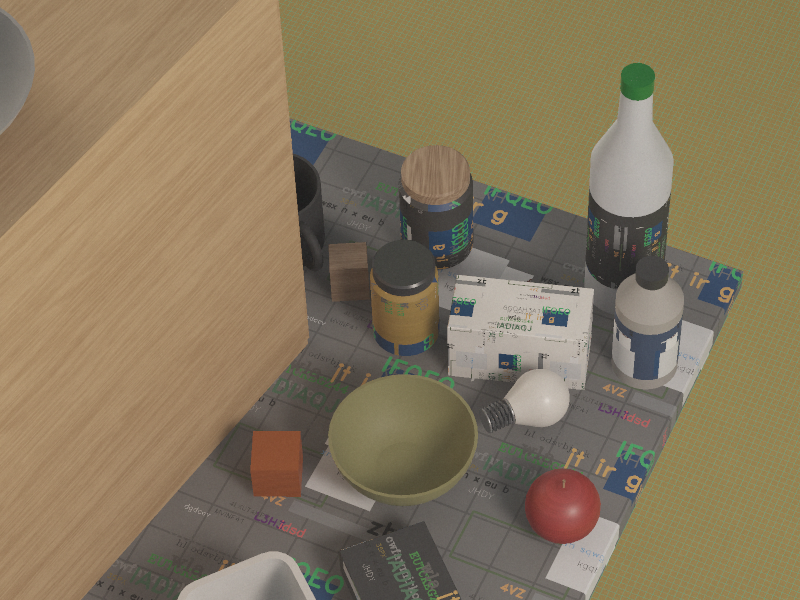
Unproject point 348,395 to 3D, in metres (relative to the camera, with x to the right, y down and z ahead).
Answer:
(-0.047, 0.088, 2.349)

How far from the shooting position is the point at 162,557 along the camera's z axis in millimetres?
2311

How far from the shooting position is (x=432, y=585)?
2245mm

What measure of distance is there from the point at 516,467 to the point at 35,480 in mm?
481

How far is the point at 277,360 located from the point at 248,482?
12.6 cm

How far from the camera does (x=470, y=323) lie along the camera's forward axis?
236.7cm

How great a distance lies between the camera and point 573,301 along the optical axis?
238.0 centimetres

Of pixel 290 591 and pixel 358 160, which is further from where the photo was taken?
pixel 358 160

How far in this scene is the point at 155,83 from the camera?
1.977m

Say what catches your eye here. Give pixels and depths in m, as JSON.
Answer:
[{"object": "jar", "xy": [437, 203], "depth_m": 2.422}, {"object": "block", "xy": [276, 463], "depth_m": 2.318}]

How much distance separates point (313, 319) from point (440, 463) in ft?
0.696

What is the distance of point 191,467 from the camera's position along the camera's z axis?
7.734ft

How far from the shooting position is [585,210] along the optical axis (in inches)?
135.66

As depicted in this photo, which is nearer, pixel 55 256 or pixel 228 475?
pixel 55 256

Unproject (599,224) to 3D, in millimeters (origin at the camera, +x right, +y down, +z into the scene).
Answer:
(186, -70, 2375)

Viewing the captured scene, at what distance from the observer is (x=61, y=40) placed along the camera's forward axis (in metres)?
2.007

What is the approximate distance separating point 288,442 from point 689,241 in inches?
47.28

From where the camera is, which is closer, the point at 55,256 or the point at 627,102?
the point at 55,256
